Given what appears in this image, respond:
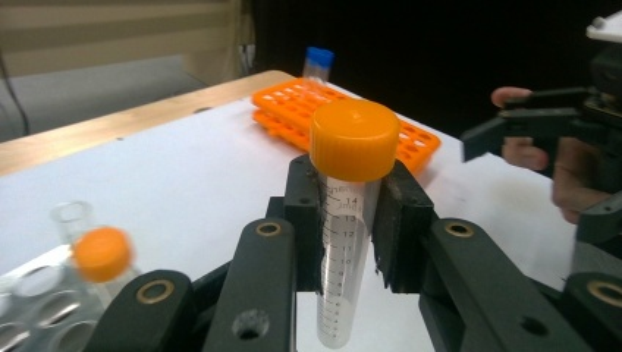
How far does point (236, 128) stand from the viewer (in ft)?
1.507

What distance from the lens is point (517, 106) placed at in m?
0.260

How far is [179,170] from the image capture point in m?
0.369

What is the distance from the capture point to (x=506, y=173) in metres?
0.463

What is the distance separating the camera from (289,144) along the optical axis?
1.463 feet

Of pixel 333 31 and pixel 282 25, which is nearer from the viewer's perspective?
pixel 333 31

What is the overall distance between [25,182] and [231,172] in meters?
0.203

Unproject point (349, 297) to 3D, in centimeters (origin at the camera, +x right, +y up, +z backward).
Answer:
(1.5, -4.6, -12.1)

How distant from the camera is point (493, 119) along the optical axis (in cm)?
25.3

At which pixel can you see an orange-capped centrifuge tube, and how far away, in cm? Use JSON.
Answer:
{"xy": [345, 242], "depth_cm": 9.7}

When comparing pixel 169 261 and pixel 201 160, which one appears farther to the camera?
pixel 201 160

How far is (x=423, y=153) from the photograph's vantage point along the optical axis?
15.06 inches

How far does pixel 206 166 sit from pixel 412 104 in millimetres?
952

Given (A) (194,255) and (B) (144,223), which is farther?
(B) (144,223)

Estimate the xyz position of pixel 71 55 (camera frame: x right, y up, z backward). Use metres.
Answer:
(-0.958, 0.485, -1.261)

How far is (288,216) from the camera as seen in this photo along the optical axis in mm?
80

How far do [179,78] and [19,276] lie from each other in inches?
86.45

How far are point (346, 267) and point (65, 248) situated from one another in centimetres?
17.8
